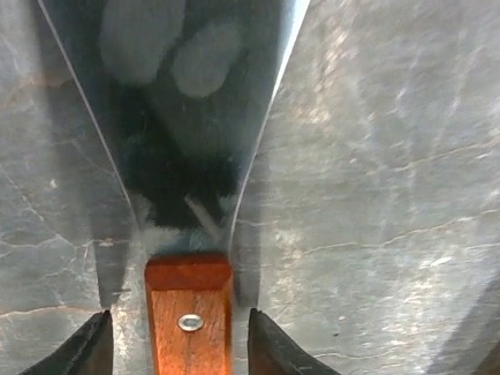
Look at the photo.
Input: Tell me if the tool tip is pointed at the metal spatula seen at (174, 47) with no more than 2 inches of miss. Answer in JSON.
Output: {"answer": false}
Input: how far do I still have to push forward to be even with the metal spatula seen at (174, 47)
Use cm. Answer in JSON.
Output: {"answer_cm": 1.3}
